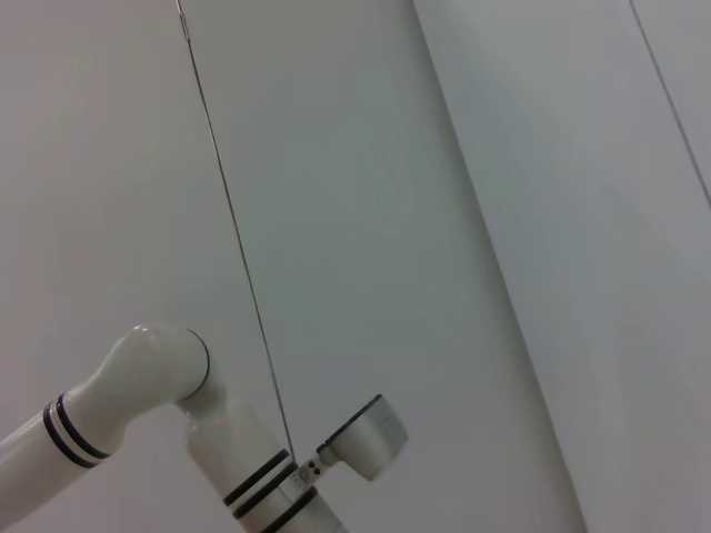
[request] camera to the pale tiled wall at [388, 189] distance pls
Use metres. Leave out the unit.
[reply] 1.099
[request] Estimate the distance from the camera to the point at [251, 355]. Use metres. Leave out the unit.
[reply] 0.996
[request] What's the camera's distance to the point at [303, 300] in metres? Leave out the unit.
[reply] 1.035
